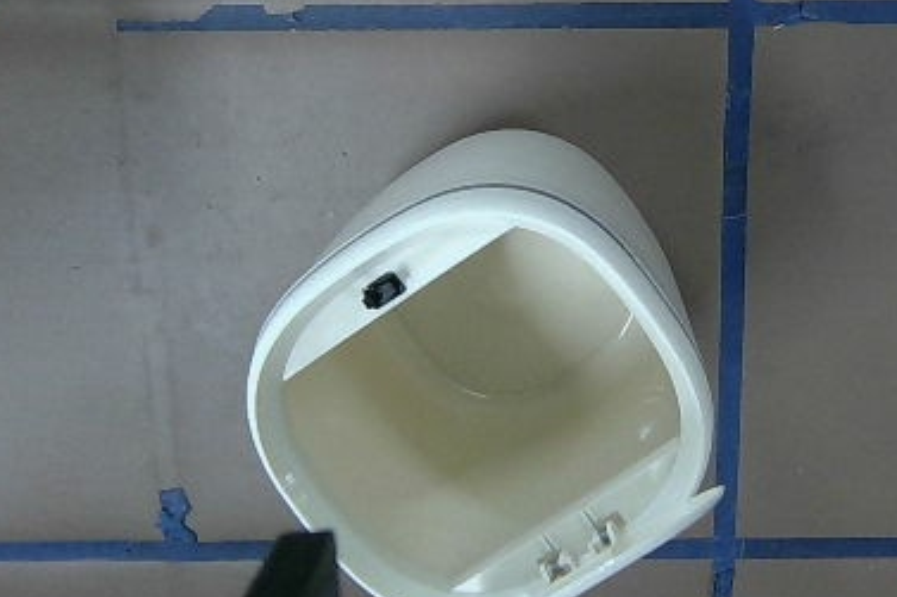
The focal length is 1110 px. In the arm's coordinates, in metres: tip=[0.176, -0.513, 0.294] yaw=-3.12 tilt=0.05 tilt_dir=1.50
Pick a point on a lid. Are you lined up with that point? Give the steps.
Lid: pixel (619, 543)
Spot straight below the gripper: (630, 259)
Offset right in the picture ≈ -0.005 m
Offset up in the picture ≈ -0.089 m
Picture right, in the arm's axes = (cos(yaw), sin(yaw)) = (cos(-3.12), sin(-3.12)) = (-1.000, -0.022)
Picture up, in the arm's axes = (-sin(yaw), cos(yaw)) = (0.022, -1.000)
Move = offset right * picture right + offset up * picture up = -0.005 * (-1.000, -0.022) + (-0.089) * (0.022, -1.000) = (0.003, 0.089) m
Target = tip + move = (0.176, -0.513) + (0.003, 0.089) = (0.179, -0.424) m
Distance to move = sqrt(0.003^2 + 0.089^2) = 0.089 m
Lined up (within 0.02 m)? 0.089 >= 0.02, so no
